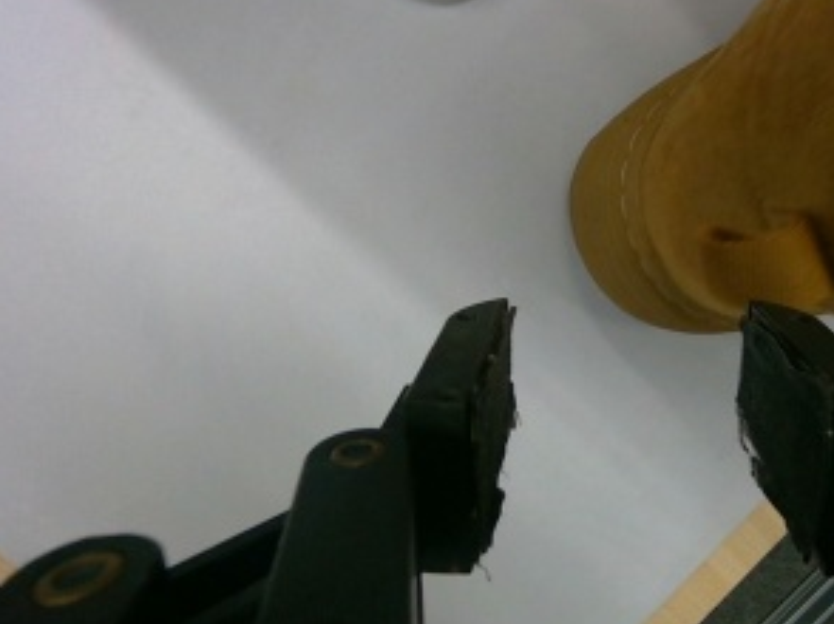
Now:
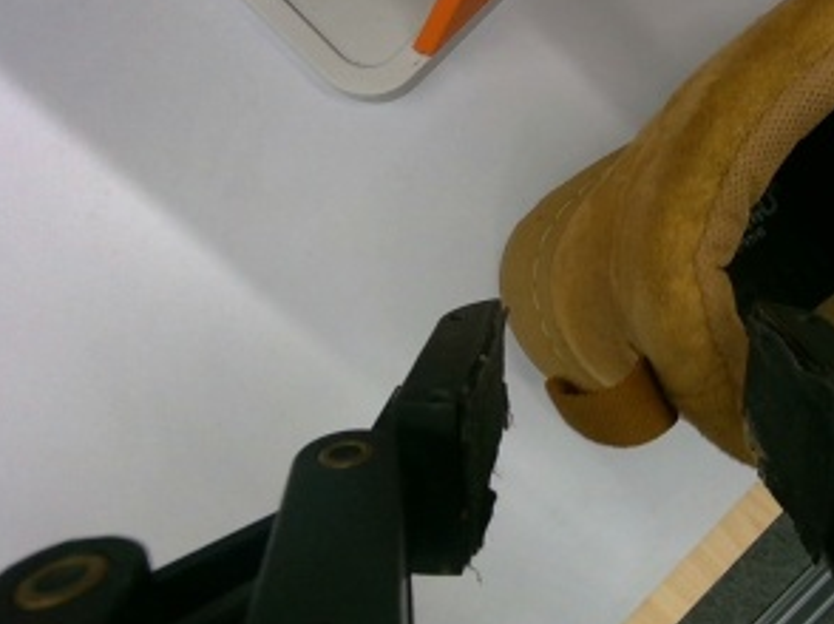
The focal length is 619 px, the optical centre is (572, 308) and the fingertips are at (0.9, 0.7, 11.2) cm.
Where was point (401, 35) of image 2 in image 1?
out of view
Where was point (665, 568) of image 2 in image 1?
[727, 528]
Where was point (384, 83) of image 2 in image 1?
out of view
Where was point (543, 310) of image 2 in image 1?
[630, 217]
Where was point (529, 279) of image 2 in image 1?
[615, 184]
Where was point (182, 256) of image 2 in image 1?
[230, 165]
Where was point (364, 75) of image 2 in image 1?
out of view
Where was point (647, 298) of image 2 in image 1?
[832, 121]
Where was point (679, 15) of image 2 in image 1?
out of view
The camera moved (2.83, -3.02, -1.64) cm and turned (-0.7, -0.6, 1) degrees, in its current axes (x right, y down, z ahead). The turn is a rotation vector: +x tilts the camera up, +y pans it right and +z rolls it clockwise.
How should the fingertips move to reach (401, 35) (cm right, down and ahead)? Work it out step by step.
Same point in image 1: out of view, so can't triangulate
Depth ~ 21.6 cm
Right of the camera = (x - centre x) * depth / focal length = (401 - 572) * 21.6 / 619 = -6.0 cm
Down from the camera = (y - centre y) * depth / focal length = (35 - 308) * 21.6 / 619 = -9.5 cm
Offset = (right, down, depth) - fingertips = (-6.0, -9.5, 21.6) - (0.9, 0.7, 11.2) = (-6.9, -10.2, 10.4) cm
Between the fingers? no
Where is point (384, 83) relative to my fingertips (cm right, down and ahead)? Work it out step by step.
Same point in image 1: out of view, so can't triangulate
Depth ~ 21.5 cm
Right of the camera = (x - centre x) * depth / focal length = (384 - 572) * 21.5 / 619 = -6.5 cm
Down from the camera = (y - centre y) * depth / focal length = (83 - 308) * 21.5 / 619 = -7.8 cm
Offset = (right, down, depth) - fingertips = (-6.5, -7.8, 21.5) - (0.9, 0.7, 11.2) = (-7.4, -8.5, 10.3) cm
Between the fingers? no
